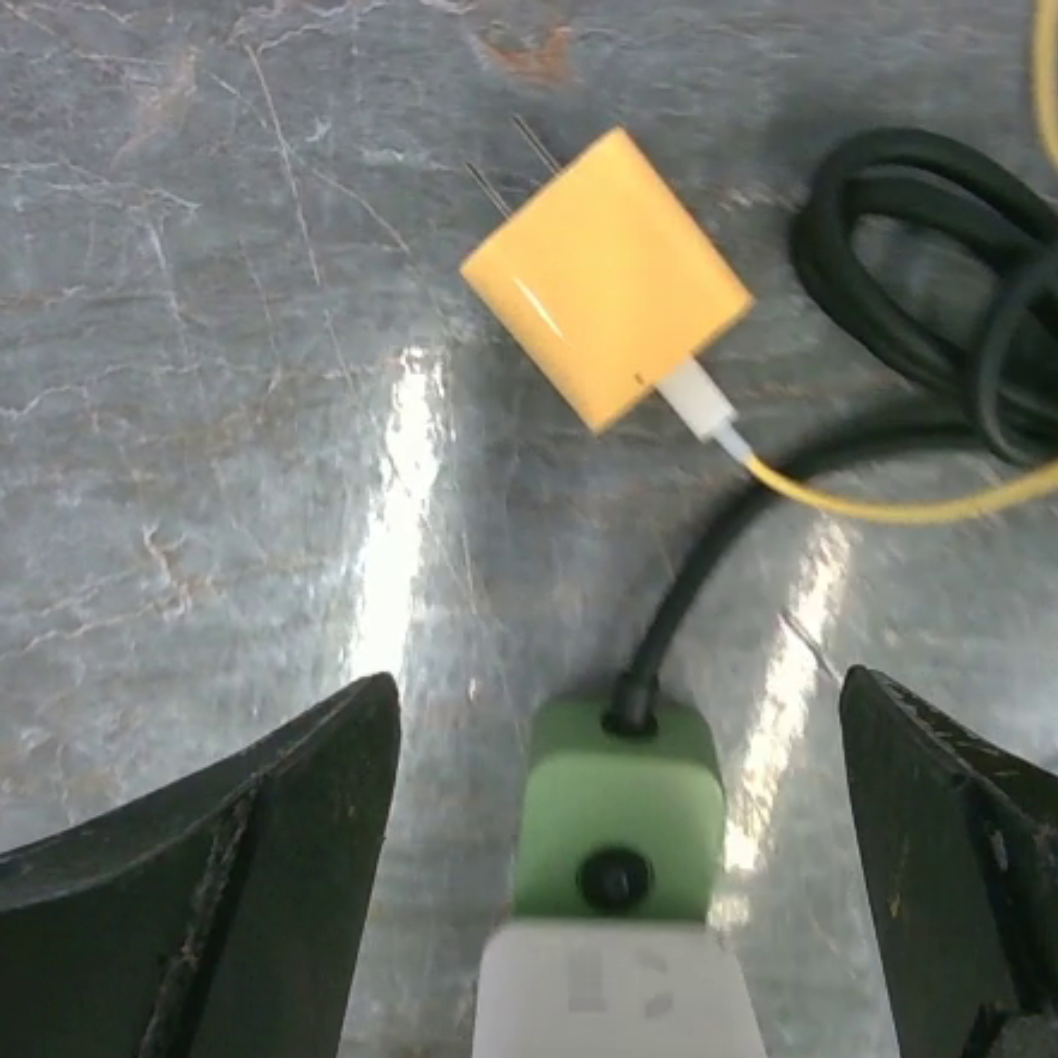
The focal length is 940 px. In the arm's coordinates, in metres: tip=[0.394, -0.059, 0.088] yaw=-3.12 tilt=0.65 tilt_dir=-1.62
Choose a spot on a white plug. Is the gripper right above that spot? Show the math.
White plug: pixel (612, 1032)
Spot straight below the gripper: (607, 584)
Gap right in the image ≈ -0.003 m
Gap up in the image ≈ -0.070 m
Image right, in the arm's axes = (cos(yaw), sin(yaw)) = (cos(-3.12), sin(-3.12)) = (-1.000, -0.022)
Image up, in the arm's axes = (-sin(yaw), cos(yaw)) = (0.022, -1.000)
Move = gap right * image right + gap up * image up = -0.003 * (-1.000, -0.022) + (-0.070) * (0.022, -1.000) = (0.001, 0.070) m
Target = tip + move = (0.394, -0.059) + (0.001, 0.070) = (0.395, 0.011) m
Length of the move = sqrt(0.001^2 + 0.070^2) = 0.070 m
Lined up (within 0.02 m)? 0.070 >= 0.02, so no
